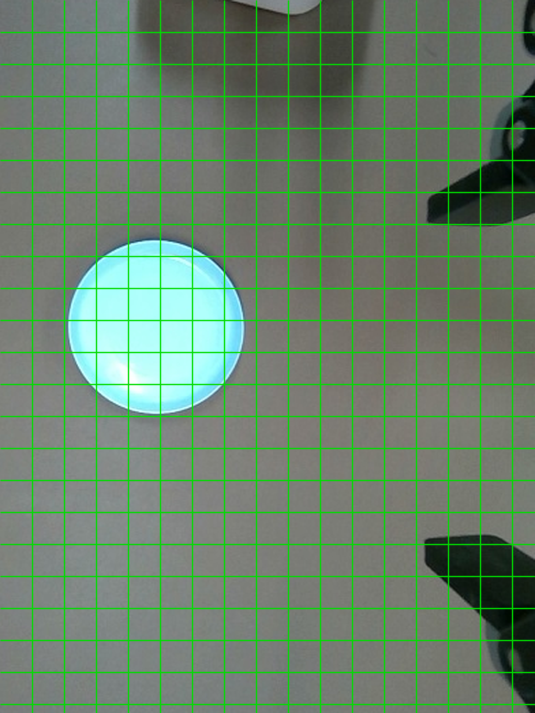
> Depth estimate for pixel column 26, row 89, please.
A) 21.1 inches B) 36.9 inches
A
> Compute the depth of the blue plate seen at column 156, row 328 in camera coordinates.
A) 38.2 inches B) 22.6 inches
B
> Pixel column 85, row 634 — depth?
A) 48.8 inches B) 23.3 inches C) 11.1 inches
B
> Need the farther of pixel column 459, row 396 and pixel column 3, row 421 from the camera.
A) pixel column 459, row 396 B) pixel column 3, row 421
A
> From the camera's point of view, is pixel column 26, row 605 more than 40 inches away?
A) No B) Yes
A
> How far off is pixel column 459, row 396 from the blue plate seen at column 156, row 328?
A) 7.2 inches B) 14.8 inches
B
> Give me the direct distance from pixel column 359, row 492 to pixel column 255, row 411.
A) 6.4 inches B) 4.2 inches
A
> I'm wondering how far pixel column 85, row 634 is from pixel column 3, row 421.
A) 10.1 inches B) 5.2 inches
A
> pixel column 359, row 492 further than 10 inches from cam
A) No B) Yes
B
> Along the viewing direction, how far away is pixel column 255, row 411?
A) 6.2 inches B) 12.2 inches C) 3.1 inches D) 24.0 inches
D
